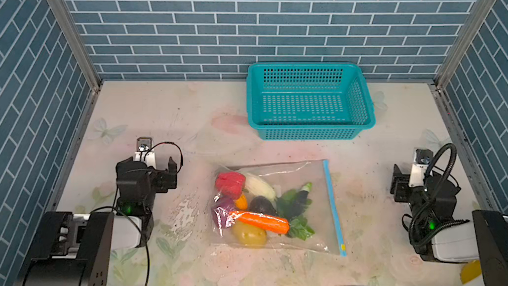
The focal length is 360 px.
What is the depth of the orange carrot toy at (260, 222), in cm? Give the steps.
Actual span ≈ 14.5 cm
Edges: (229, 215), (290, 228)
Apparent span = √((290 - 229)² + (228 - 215)²) = 62 px
Distance = focal length × actual span / apparent span = 360 × 14.5 / 62 = 84.2 cm
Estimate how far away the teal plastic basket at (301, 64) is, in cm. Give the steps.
Actual span ≈ 34.3 cm
Edges: (246, 67), (356, 61)
Apparent span = √((356 - 246)² + (67 - 61)²) = 110 px
Distance = focal length × actual span / apparent span = 360 × 34.3 / 110 = 112.3 cm
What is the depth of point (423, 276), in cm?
83.9
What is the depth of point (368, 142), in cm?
108.3
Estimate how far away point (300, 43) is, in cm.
114.6
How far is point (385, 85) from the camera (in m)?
1.243
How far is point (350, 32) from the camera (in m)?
1.120
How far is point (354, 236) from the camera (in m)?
0.902
